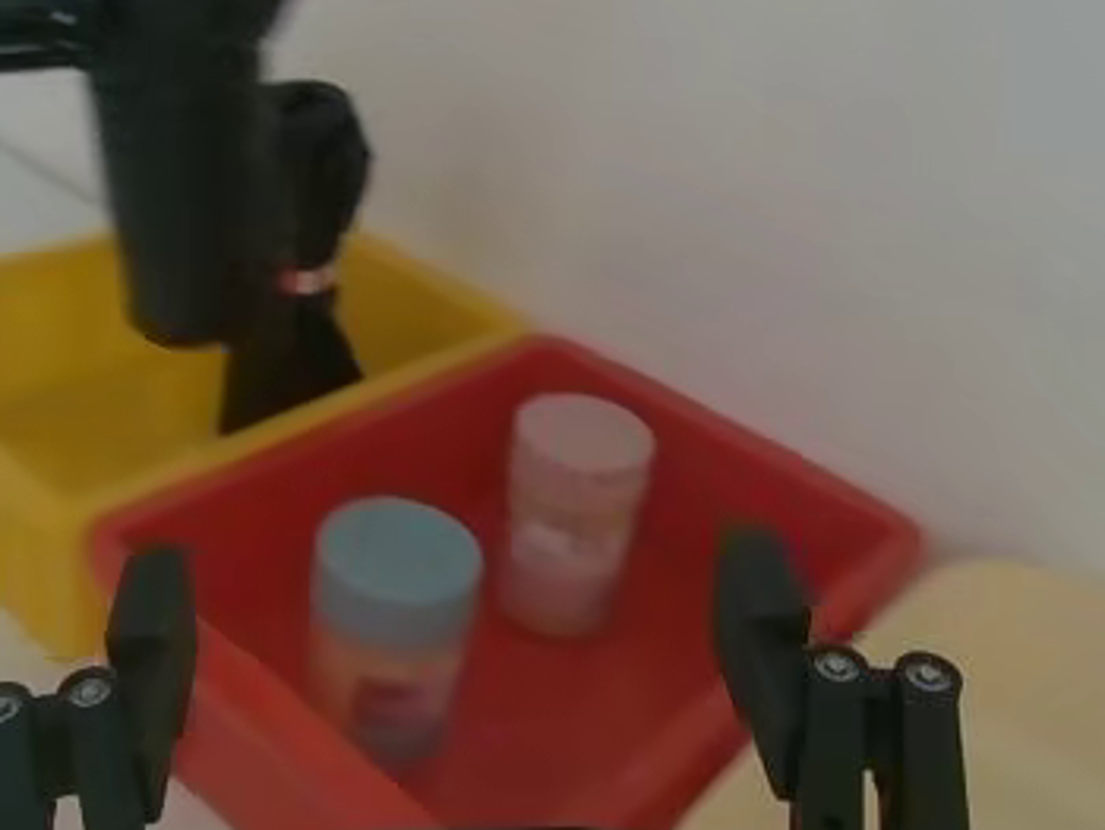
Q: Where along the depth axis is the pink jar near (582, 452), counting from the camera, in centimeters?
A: 43.2 centimeters
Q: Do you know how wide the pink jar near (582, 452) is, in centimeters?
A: 4.4 centimeters
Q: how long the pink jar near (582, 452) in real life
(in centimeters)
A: 8.9 centimeters
